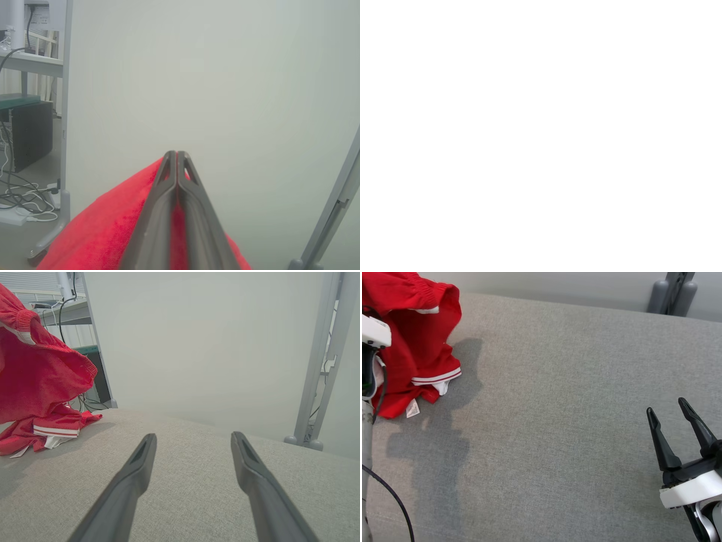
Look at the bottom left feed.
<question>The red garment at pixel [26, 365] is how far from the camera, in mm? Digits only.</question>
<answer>353</answer>
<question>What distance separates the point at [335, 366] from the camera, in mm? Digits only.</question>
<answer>454</answer>
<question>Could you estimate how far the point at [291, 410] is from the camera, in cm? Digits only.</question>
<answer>55.5</answer>
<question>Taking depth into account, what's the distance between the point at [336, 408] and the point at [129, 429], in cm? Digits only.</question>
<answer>55.7</answer>
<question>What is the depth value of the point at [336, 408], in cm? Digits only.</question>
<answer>48.5</answer>
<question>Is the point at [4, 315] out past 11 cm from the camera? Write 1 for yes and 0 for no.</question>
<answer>1</answer>
